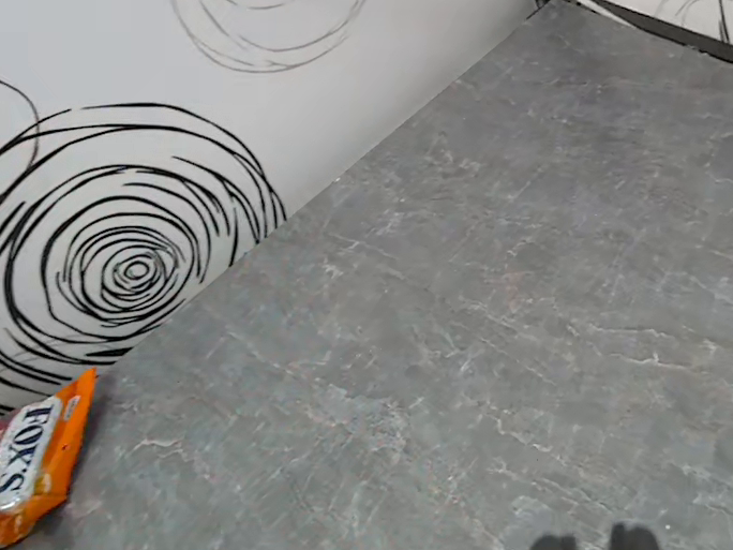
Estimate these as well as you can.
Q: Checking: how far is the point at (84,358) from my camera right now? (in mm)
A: About 850 mm from the camera.
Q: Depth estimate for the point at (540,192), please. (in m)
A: I'd say 0.631 m.
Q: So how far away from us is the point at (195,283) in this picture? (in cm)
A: 86.1 cm or so.
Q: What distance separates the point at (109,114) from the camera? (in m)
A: 0.749 m.
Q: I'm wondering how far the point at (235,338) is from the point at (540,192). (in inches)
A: That's roughly 11.7 in.
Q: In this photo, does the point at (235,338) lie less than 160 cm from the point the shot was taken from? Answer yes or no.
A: yes
